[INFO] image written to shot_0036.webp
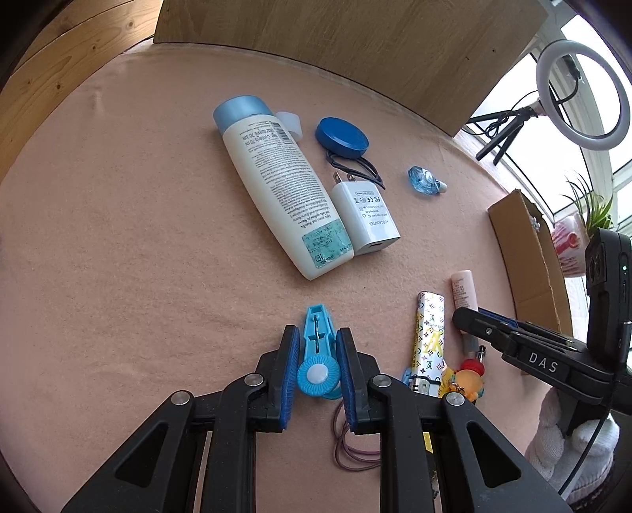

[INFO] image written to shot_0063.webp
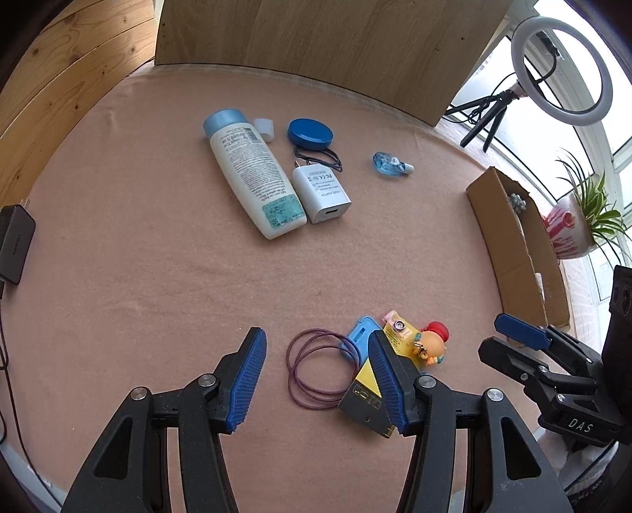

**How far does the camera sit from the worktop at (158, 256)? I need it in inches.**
Approx. 5.8 inches.

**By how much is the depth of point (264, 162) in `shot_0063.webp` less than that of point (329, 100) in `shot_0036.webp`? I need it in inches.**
2.1 inches.

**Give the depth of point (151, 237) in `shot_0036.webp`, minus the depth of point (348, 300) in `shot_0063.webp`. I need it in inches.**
-2.8 inches.

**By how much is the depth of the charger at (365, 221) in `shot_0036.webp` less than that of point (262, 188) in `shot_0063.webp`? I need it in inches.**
0.9 inches.

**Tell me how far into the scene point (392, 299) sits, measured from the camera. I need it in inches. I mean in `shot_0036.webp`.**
Approx. 6.4 inches.

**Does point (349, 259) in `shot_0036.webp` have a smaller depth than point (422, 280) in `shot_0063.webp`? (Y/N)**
Y.

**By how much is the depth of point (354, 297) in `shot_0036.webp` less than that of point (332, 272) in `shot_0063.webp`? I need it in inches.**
1.5 inches.

